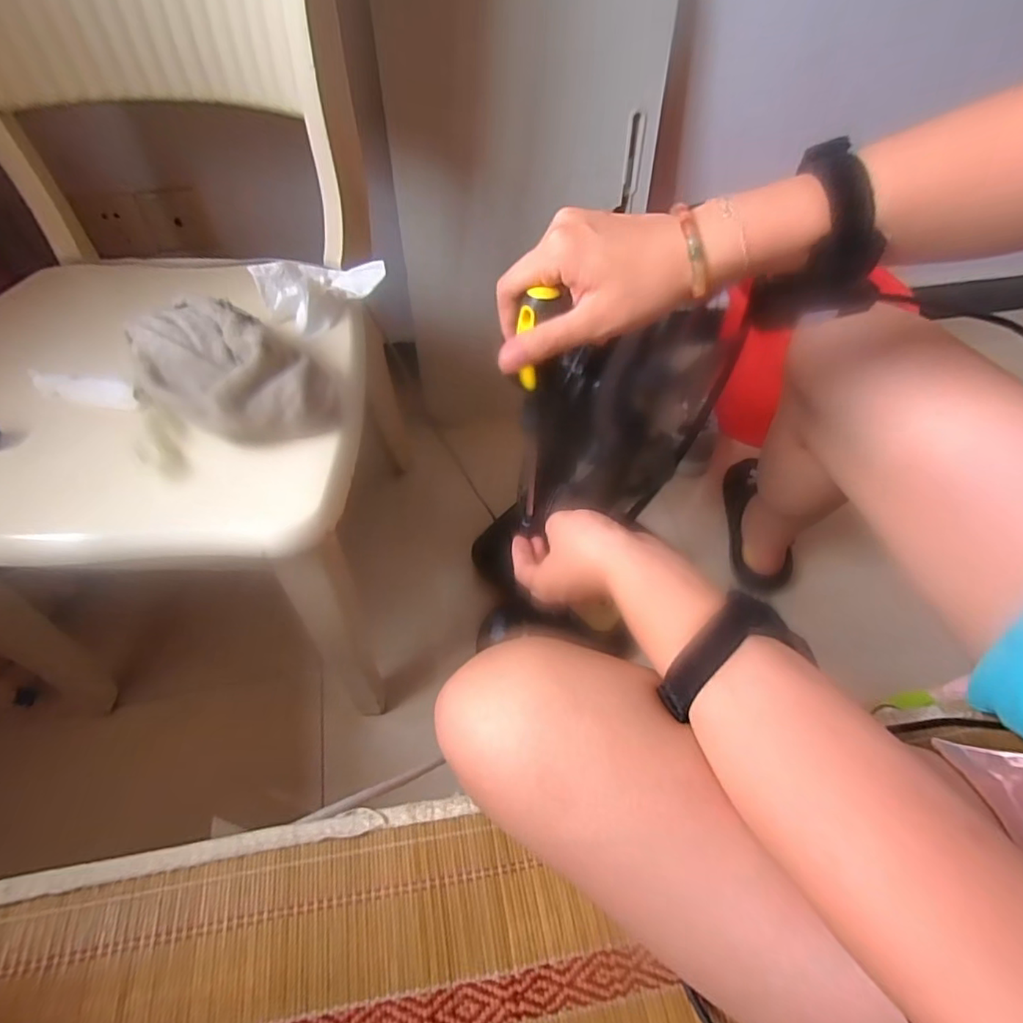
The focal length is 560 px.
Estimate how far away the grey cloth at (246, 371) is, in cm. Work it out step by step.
Edge pixels: (127, 328), (341, 418)
True span: about 19.1 cm
Apparent span = sqrt((341 - 127)^2 + (418 - 328)^2) = 232 px
Distance = focal length * true span / apparent span = 560 * 19.1 / 232 = 46.1 cm
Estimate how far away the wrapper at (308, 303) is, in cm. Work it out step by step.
Edge pixels: (247, 270), (385, 270)
True span: about 13.9 cm
Apparent span = 385 - 247 = 138 px
Distance = focal length * true span / apparent span = 560 * 13.9 / 138 = 56.4 cm
